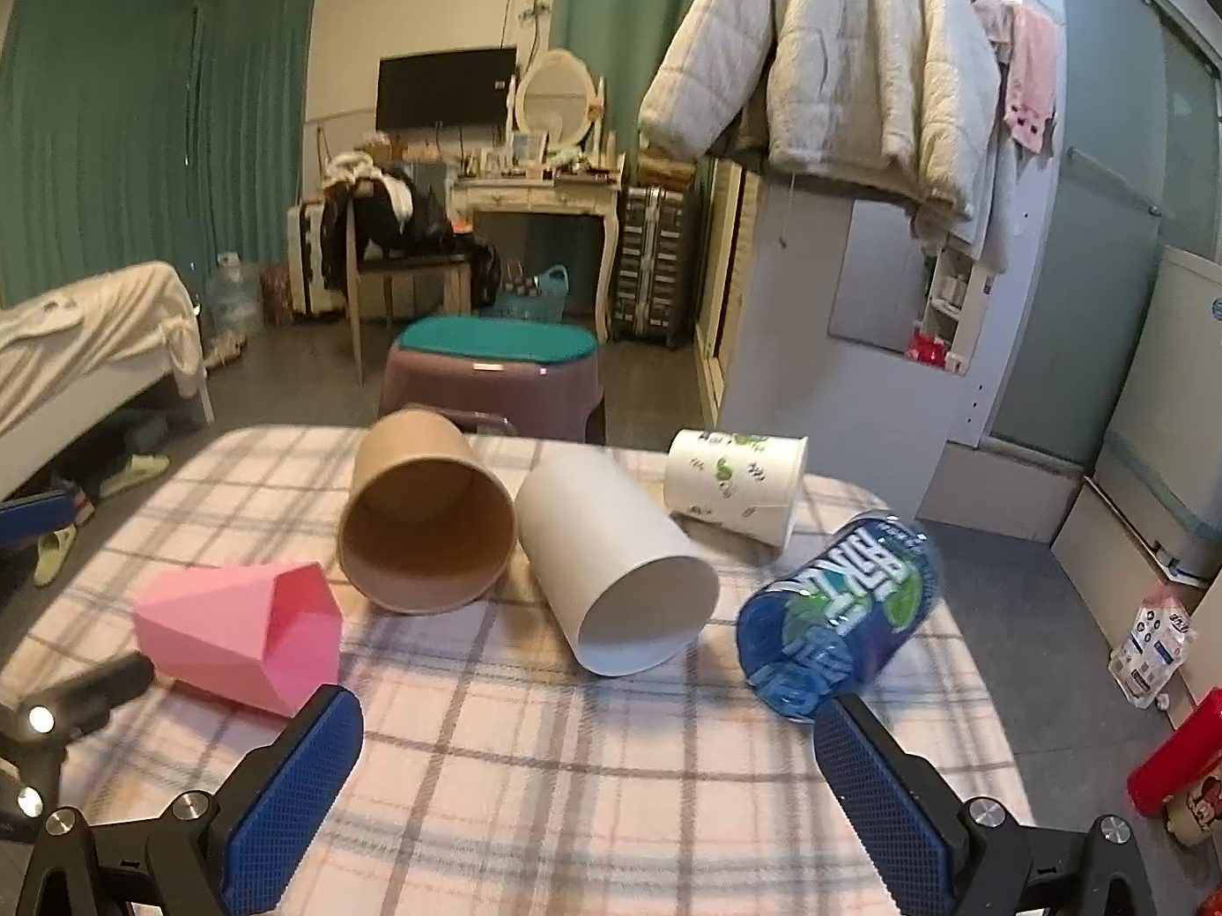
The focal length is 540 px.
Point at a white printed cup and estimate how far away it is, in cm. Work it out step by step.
Position in the image: (736, 481)
Opposite edges: (720, 529), (741, 434)
Span in pixels = sqrt((741 - 720)**2 + (529 - 434)**2) = 97 px
Actual span ~ 5.8 cm
Distance from the camera = focal length * actual span / span in pixels = 540 * 5.8 / 97 = 32.3 cm
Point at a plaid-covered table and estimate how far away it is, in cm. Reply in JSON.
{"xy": [555, 824], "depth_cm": 18.5}
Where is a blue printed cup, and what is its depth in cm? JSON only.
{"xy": [841, 617], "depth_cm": 19.4}
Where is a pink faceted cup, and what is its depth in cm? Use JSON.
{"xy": [238, 636], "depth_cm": 17.5}
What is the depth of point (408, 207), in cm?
148.2
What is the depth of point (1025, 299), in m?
0.929
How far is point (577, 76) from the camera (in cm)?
182.3
